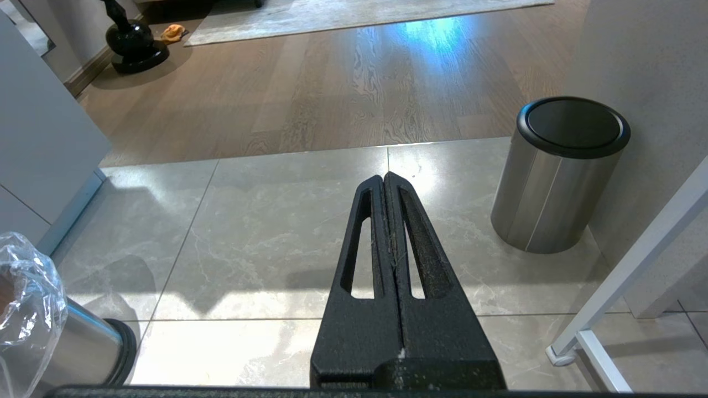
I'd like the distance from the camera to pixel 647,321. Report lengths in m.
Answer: I'd say 0.71 m.
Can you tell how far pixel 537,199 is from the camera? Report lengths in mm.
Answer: Around 743 mm.
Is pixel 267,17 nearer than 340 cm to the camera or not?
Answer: Yep
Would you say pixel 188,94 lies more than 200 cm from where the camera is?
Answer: Nope
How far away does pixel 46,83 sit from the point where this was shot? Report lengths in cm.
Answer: About 95 cm from the camera.
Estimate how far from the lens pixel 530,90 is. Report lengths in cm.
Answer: The camera is 127 cm from pixel 530,90.
